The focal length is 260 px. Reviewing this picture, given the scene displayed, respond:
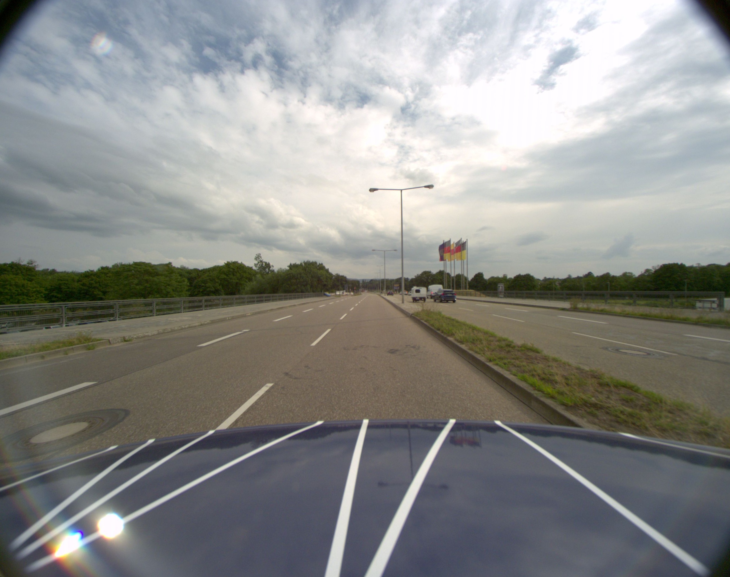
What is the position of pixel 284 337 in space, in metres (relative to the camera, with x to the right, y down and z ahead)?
(-3.08, 1.71, 9.58)

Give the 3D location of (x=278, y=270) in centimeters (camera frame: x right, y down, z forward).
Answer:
(-2237, -516, 6503)

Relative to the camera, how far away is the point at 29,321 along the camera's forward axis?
990 centimetres

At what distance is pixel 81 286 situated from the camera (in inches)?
2649

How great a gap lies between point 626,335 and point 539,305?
1437 cm

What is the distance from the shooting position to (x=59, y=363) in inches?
274

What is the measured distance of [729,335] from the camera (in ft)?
32.5

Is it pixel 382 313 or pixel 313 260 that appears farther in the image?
pixel 313 260

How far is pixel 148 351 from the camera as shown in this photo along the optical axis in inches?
318

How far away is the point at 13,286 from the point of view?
53212 mm

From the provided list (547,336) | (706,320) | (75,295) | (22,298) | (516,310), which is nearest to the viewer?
(547,336)

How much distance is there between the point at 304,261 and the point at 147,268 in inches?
1445

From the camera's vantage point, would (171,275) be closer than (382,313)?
No

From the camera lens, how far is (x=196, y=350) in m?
7.85

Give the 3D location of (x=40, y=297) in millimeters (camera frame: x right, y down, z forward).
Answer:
(-71764, 1228, 56361)

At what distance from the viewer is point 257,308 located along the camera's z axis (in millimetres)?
22798

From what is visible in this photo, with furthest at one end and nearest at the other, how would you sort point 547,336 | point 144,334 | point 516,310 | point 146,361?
1. point 516,310
2. point 144,334
3. point 547,336
4. point 146,361

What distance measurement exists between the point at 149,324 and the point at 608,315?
25.6m

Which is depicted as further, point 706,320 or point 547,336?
point 706,320

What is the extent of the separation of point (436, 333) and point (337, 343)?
310 centimetres

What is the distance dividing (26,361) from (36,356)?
379 mm

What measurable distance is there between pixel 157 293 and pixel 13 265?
37.0 m

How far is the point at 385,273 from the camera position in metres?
57.5
